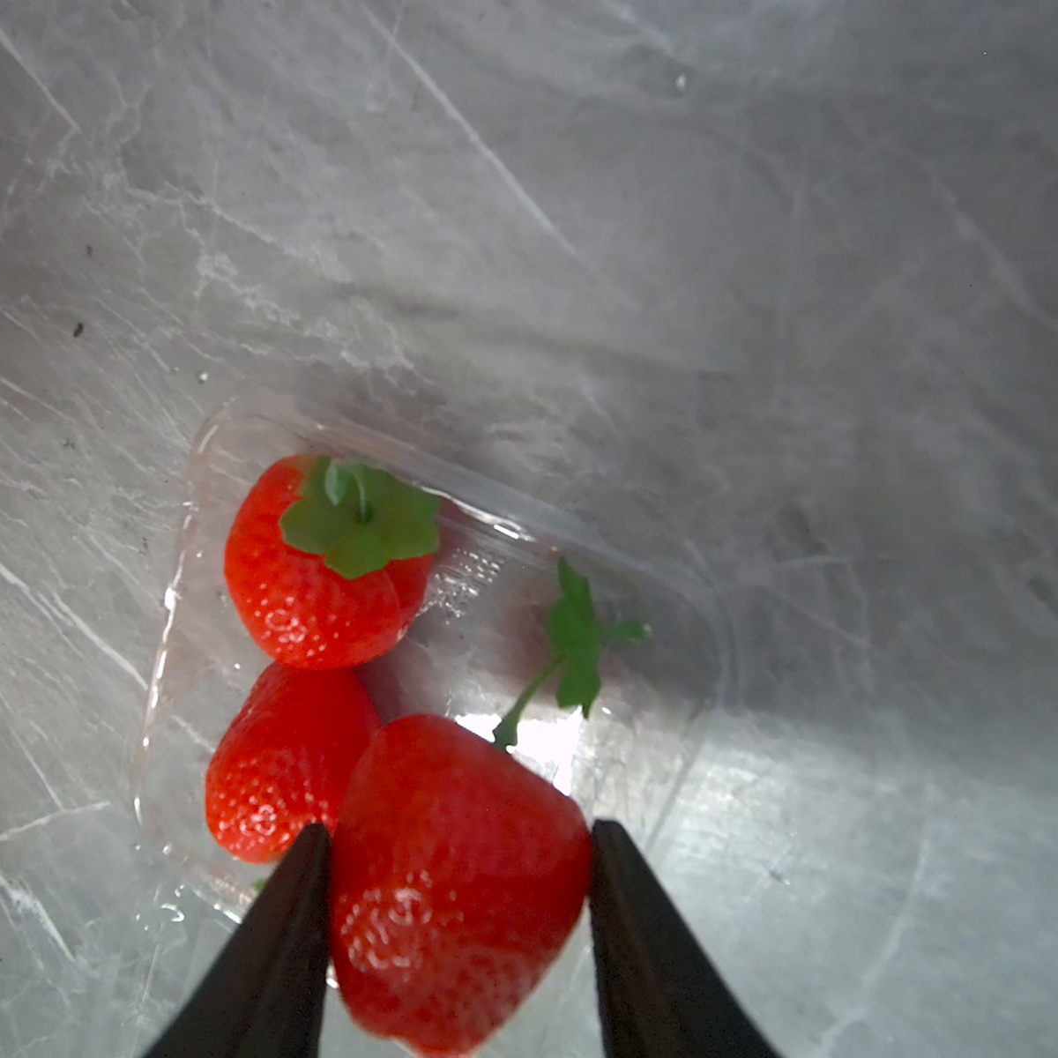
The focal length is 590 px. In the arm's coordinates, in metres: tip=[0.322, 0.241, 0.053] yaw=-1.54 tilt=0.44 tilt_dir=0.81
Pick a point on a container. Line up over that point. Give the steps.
Container: at (471, 651)
Spot straight below the gripper: (465, 854)
Offset right in the picture ~ -0.013 m
Offset up in the picture ~ 0.015 m
Picture right, in the arm's axes = (cos(yaw), sin(yaw)) = (cos(-1.54), sin(-1.54)) = (0.031, -1.000)
Picture up, in the arm's axes = (-sin(yaw), cos(yaw)) = (1.000, 0.031)
Move = offset right * picture right + offset up * picture up = -0.013 * (0.031, -1.000) + 0.015 * (1.000, 0.031) = (0.015, 0.013) m
Target = tip + move = (0.322, 0.241) + (0.015, 0.013) = (0.337, 0.254) m
Distance to move = sqrt(0.015**2 + 0.013**2) = 0.01985 m
Lined up before moving (within 0.02 m)? 0.01985 < 0.02, so yes
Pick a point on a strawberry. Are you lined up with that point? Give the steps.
Strawberry: at (335, 531)
Spot straight below the gripper: (465, 854)
Offset right in the picture ~ -0.027 m
Offset up in the picture ~ 0.046 m
Picture right, in the arm's axes = (cos(yaw), sin(yaw)) = (cos(-1.54), sin(-1.54)) = (0.031, -1.000)
Picture up, in the arm's axes = (-sin(yaw), cos(yaw)) = (1.000, 0.031)
Move = offset right * picture right + offset up * picture up = -0.027 * (0.031, -1.000) + 0.046 * (1.000, 0.031) = (0.045, 0.028) m
Target = tip + move = (0.322, 0.241) + (0.045, 0.028) = (0.367, 0.269) m
Distance to move = sqrt(0.045**2 + 0.028**2) = 0.053 m
Lined up (within 0.02 m)? 0.053 >= 0.02, so no
